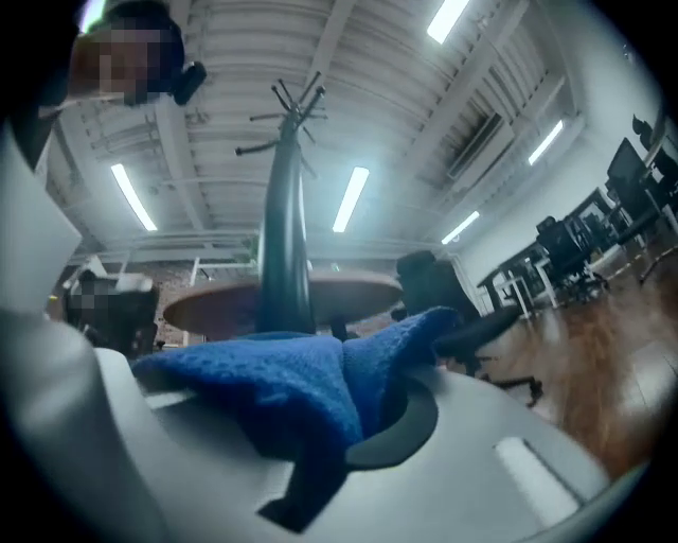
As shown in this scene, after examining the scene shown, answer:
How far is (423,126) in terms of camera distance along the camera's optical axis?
69.87 inches

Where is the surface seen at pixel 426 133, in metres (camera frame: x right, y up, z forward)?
(1.228, 1.968, 1.779)

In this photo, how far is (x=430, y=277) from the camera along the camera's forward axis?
1181mm

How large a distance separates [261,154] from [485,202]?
529.0 centimetres

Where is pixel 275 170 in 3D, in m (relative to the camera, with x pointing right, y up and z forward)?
(-0.109, 0.160, 0.229)

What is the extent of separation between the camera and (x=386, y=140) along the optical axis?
1.964 meters

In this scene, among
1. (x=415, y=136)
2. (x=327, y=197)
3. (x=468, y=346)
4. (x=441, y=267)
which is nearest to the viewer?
(x=468, y=346)

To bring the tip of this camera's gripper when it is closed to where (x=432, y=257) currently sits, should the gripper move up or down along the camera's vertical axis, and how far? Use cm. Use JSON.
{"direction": "up", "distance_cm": 14.4}

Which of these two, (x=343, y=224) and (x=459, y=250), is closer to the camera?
(x=343, y=224)

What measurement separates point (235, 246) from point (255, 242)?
2.937 meters

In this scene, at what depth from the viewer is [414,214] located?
3503 millimetres

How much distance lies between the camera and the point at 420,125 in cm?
175.7

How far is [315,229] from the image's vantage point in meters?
3.439

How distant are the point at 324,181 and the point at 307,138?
892mm

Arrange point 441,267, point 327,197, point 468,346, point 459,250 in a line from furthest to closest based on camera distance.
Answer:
point 459,250, point 327,197, point 441,267, point 468,346

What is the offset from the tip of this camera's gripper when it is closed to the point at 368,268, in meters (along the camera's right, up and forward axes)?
(0.605, 0.024, 3.594)

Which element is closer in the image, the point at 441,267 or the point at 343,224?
the point at 441,267

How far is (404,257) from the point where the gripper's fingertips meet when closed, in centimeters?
146.2

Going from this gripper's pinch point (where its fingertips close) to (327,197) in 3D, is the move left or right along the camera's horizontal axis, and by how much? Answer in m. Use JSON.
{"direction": "left", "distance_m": 0.256}

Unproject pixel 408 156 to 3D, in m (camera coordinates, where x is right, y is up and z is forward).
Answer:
(1.060, 1.786, 2.175)

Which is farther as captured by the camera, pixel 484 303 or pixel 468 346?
pixel 484 303

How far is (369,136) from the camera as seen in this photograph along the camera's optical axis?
189.0 centimetres

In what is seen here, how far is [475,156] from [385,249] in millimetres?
2770

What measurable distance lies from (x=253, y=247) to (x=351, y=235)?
2960 mm

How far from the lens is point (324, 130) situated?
1747mm

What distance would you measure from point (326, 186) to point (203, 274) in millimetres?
2585

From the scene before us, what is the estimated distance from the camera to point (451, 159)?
227.3cm
